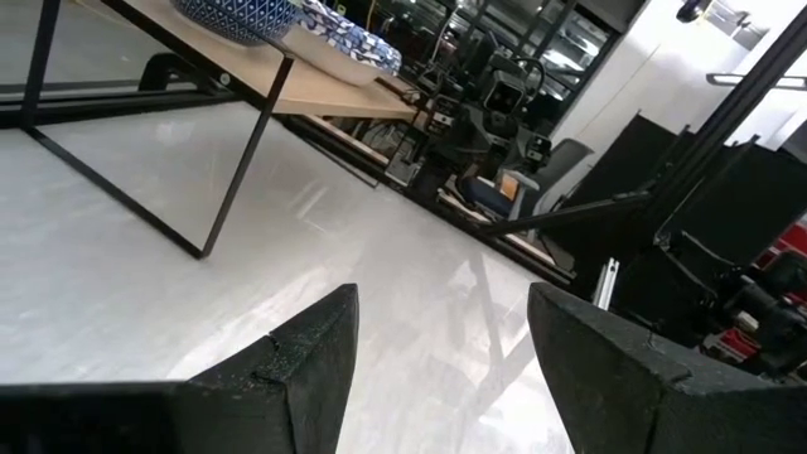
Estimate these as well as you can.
Before approaching the blue-and-white bowl located at 272,23, the arm must first move 12 cm to the left and 10 cm up.
The blue-and-white bowl located at 272,23 has a depth from the camera of 34 cm.
